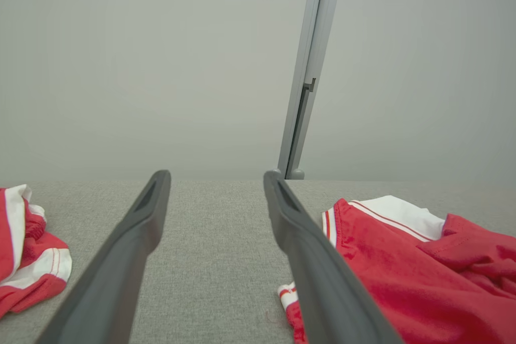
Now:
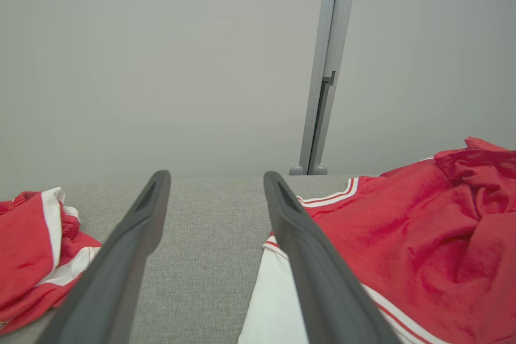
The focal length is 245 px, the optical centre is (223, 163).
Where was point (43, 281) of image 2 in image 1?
[2, 283]
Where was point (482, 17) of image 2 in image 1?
[456, 35]
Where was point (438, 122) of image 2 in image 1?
[411, 132]
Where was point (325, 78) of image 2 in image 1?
[305, 85]
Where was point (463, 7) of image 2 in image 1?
[438, 24]
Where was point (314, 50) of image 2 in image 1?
[296, 56]
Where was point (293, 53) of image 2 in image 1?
[276, 58]
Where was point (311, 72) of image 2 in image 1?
[292, 77]
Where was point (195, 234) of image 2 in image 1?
[167, 237]
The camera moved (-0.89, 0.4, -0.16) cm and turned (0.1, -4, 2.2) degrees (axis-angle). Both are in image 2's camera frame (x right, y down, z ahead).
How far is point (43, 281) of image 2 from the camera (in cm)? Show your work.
In image 1: (2, 283)
Lens distortion: too large to triangulate
Estimated depth ~ 21.1 cm
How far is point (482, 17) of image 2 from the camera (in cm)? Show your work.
In image 1: (456, 35)
Lens distortion: too large to triangulate
Estimated depth ~ 54.0 cm
